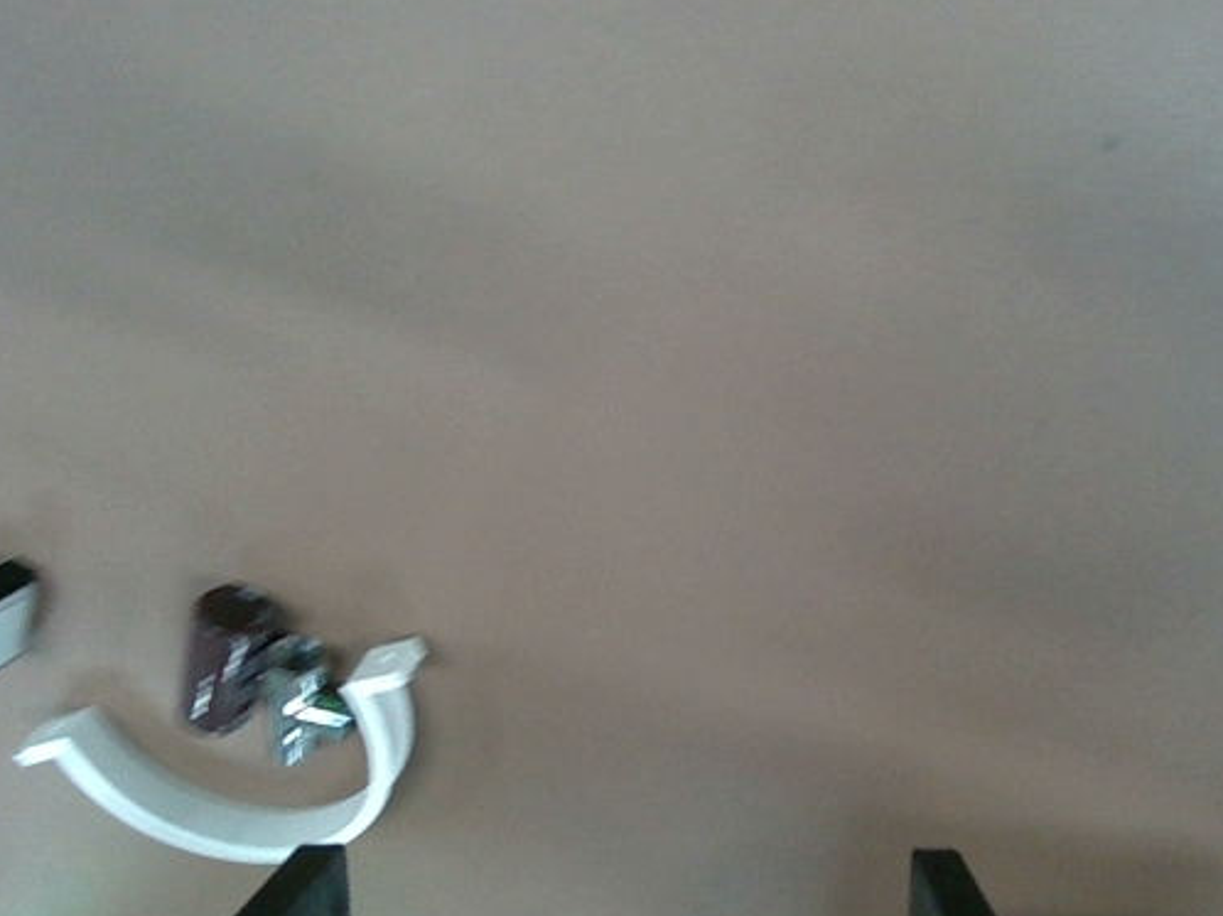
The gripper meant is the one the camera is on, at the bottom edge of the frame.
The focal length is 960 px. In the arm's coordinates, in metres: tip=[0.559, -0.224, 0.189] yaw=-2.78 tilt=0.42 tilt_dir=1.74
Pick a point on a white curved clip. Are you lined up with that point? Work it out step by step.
White curved clip: pixel (109, 769)
Going straight down, the gripper lands at: (703, 447)
Gap right in the picture ≈ -0.276 m
Gap up in the picture ≈ -0.162 m
Picture right, in the arm's axes = (cos(yaw), sin(yaw)) = (cos(-2.78), sin(-2.78)) = (-0.935, -0.354)
Picture up, in the arm's axes = (-sin(yaw), cos(yaw)) = (0.354, -0.935)
Move = gap right × picture right + gap up × picture up = -0.276 × (-0.935, -0.354) + (-0.162) × (0.354, -0.935) = (0.201, 0.249) m
New position = tip + move = (0.559, -0.224) + (0.201, 0.249) = (0.760, 0.025) m
Length of the move = √(0.201² + 0.249²) = 0.320 m
Lined up (within 0.02 m)? 0.320 ≥ 0.02, so no
